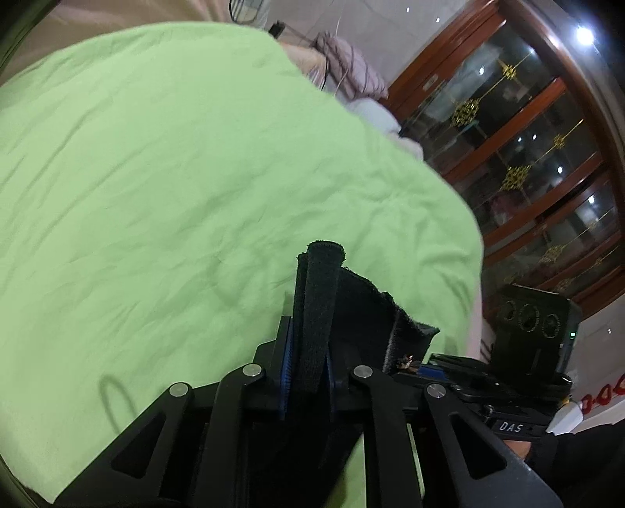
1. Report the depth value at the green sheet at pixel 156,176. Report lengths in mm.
159 millimetres, roughly.
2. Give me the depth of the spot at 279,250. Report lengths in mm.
I'd estimate 193 millimetres.
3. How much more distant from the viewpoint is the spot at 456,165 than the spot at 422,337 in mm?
The gap is 1359 millimetres.
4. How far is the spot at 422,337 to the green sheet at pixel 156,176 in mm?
Roughly 237 millimetres.
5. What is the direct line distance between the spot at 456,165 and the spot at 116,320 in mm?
Approximately 2053 millimetres.
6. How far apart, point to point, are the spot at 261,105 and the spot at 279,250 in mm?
It comes to 213 millimetres.
